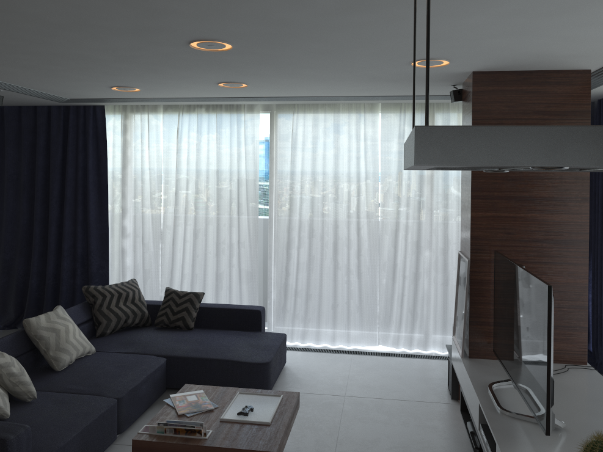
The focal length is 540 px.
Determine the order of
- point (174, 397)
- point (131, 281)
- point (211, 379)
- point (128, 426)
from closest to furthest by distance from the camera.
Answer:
1. point (174, 397)
2. point (128, 426)
3. point (211, 379)
4. point (131, 281)

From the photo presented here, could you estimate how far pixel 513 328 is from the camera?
3235 millimetres

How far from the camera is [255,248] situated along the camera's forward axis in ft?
19.4

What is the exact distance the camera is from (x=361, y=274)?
5.68m

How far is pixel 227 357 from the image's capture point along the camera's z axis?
178 inches

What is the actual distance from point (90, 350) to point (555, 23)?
13.2 ft

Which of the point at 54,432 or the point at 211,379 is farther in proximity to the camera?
the point at 211,379

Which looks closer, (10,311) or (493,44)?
(493,44)

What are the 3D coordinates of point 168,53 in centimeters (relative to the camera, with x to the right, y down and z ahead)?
(-84, -109, 333)

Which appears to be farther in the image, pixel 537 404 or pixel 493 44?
pixel 493 44

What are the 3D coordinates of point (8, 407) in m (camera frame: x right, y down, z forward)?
(-1.75, 1.08, 3.34)

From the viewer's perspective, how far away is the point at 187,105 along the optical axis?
5909 mm

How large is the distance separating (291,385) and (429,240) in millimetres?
2014

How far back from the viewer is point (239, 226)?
586cm

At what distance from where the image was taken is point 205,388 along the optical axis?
149 inches

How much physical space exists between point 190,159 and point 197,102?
0.66 meters

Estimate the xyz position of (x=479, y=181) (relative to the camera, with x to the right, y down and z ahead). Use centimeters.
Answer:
(127, -32, 382)

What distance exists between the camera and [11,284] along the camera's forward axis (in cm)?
631

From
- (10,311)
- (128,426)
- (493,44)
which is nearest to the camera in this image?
(493,44)

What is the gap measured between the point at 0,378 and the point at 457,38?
3.42 m

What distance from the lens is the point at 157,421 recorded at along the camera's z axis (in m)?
3.27

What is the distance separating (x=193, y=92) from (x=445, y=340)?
3.50 m

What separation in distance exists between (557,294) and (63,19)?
11.6 ft
